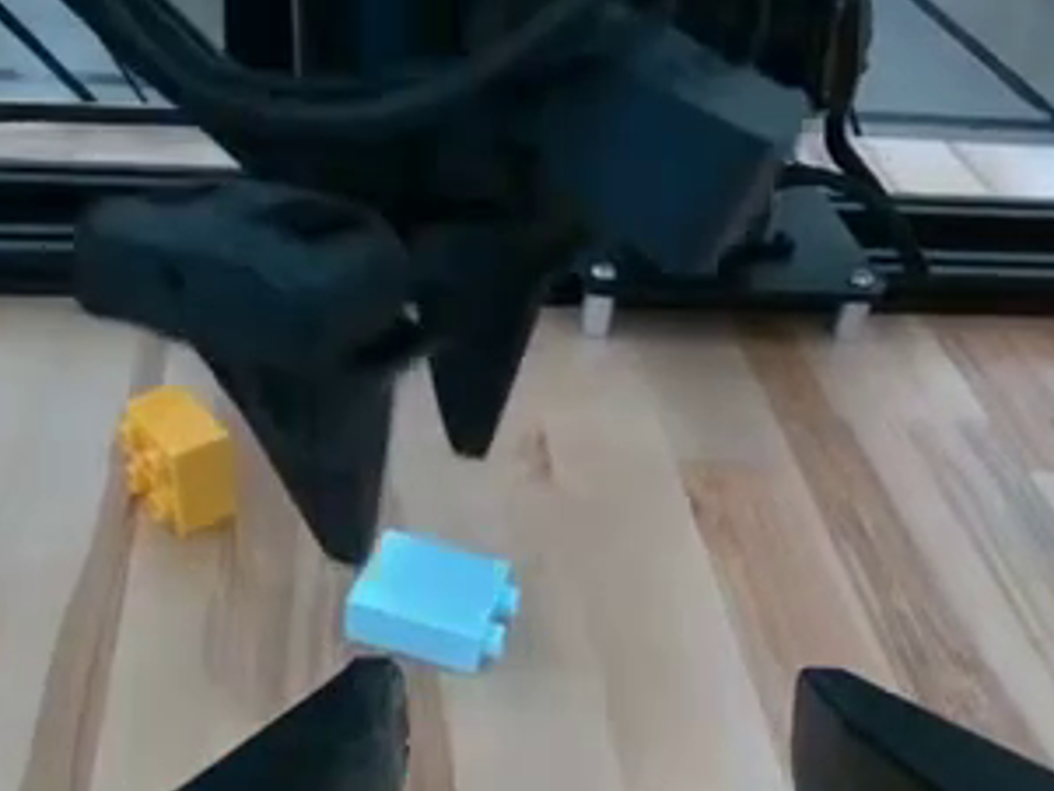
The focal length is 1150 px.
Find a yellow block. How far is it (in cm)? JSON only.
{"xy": [176, 456], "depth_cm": 32.9}
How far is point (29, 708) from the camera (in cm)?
29.4
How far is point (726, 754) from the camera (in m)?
0.30
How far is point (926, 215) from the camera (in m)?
0.52
